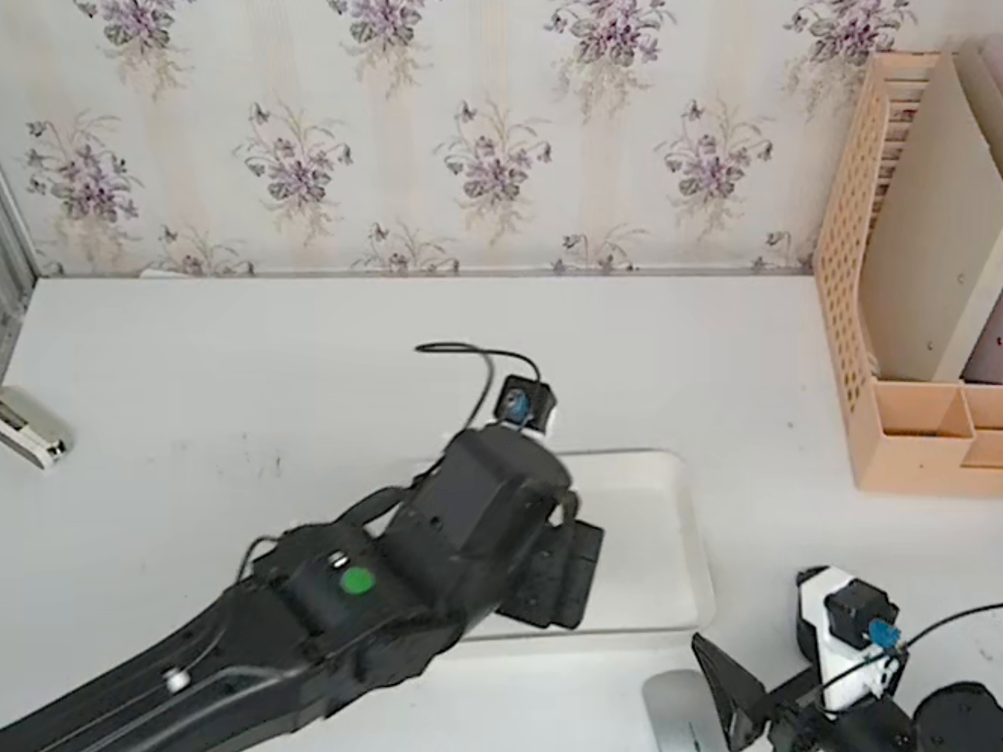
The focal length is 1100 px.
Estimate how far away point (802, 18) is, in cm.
105.7
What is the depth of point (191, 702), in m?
0.473
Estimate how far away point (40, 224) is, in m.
1.212
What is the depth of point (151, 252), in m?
1.243
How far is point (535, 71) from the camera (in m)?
1.092
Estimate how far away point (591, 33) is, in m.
1.065
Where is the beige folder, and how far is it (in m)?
(947, 221), 1.018 m
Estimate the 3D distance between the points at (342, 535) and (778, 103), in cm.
75.3
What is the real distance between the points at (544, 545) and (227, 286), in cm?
69.3
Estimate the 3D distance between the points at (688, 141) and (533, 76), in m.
0.181
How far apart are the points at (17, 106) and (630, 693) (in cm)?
82.5
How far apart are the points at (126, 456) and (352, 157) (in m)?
0.383
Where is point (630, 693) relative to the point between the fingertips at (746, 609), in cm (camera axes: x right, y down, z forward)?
-7.0, 9.8, 12.9
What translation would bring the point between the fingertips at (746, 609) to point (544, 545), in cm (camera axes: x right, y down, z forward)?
-14.8, -6.3, -11.8
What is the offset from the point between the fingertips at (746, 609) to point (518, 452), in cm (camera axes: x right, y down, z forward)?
-16.4, -12.7, -20.9
